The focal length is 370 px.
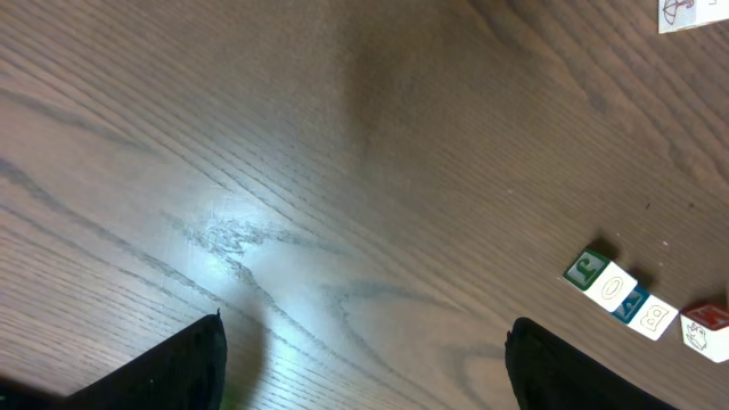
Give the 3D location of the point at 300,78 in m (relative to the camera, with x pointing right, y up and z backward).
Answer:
(-0.044, 0.084, -0.243)

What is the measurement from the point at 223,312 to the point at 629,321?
302 millimetres

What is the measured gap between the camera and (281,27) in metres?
0.23

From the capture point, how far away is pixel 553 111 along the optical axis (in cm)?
26.6

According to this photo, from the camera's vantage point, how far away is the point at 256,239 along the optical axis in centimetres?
26.3

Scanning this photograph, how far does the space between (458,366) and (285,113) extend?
24.0 cm

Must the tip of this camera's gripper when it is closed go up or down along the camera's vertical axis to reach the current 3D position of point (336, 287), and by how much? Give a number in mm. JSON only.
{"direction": "down", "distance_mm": 28}

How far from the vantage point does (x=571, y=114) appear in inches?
10.55

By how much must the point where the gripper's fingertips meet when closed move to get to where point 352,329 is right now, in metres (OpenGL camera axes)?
(-0.011, -0.062, -0.191)

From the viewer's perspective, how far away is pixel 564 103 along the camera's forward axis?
266mm

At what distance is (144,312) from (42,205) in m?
0.10

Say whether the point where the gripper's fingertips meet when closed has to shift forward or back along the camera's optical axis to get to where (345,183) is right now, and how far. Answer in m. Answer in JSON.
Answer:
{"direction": "forward", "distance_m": 0.166}

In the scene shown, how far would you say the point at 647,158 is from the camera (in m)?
0.28

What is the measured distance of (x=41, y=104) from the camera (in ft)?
0.76

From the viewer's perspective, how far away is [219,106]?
0.24 meters

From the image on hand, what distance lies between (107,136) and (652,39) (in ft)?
1.25

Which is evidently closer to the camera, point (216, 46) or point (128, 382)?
point (128, 382)

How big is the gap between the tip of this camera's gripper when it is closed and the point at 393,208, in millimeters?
177

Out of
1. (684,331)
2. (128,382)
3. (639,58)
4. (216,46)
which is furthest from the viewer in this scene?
(684,331)

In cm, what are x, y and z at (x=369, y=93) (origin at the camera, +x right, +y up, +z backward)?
(0.1, 7.5, -25.0)

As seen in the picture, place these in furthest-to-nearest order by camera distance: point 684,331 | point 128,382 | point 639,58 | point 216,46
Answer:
point 684,331
point 639,58
point 216,46
point 128,382

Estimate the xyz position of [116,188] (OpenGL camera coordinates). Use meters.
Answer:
(-0.168, 0.012, -0.246)

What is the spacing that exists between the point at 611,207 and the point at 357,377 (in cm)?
24.1

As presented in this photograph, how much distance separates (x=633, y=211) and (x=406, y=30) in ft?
0.74

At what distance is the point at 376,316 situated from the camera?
28.6cm

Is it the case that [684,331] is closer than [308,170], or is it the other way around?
[308,170]

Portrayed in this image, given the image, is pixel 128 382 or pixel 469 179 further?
pixel 469 179
